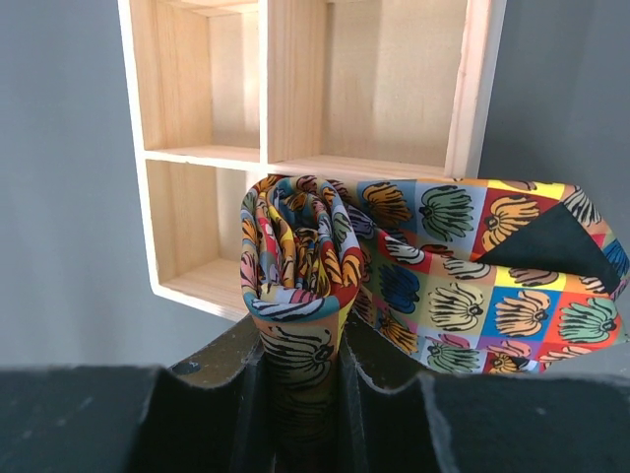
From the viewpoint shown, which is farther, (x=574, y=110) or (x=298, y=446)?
(x=574, y=110)

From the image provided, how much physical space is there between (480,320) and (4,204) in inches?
17.24

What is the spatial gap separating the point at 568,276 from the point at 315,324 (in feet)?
0.261

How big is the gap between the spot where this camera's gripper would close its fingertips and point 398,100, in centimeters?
9.9

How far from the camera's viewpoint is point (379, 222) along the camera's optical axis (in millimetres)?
126

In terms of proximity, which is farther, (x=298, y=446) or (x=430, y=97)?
(x=430, y=97)

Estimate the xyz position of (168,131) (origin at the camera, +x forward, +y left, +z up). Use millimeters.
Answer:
(199, 76, 56)

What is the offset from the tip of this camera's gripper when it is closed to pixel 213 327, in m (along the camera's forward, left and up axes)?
(0.133, 0.071, -0.044)

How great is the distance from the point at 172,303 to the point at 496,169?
0.241 meters

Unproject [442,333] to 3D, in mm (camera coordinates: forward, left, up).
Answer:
(125, -41, -30)

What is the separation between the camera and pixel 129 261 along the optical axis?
306 mm

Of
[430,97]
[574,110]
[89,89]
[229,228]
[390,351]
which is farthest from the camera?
[89,89]

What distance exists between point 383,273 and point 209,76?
16.2 centimetres

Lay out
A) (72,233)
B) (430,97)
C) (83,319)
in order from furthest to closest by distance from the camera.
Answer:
(83,319) → (72,233) → (430,97)

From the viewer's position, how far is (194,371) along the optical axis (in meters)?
0.069

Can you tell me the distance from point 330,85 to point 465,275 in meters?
0.120

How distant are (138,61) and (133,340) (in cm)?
24.5

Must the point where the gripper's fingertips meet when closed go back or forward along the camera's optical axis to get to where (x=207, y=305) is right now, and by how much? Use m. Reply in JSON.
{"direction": "forward", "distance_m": 0.053}

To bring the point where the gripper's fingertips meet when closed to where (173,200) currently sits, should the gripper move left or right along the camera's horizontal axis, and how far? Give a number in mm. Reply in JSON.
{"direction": "left", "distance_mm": 74}

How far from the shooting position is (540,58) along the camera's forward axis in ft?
0.488

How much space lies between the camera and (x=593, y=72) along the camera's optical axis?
14.3 cm

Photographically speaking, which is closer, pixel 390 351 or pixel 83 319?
pixel 390 351

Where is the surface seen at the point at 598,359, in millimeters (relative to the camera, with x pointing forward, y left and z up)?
(169, -126, -53)

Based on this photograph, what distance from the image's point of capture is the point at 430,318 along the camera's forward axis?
124 mm

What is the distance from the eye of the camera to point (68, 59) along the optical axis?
10.70 inches

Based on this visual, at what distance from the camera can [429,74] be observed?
0.551 ft

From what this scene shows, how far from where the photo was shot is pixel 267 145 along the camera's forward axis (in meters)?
0.161
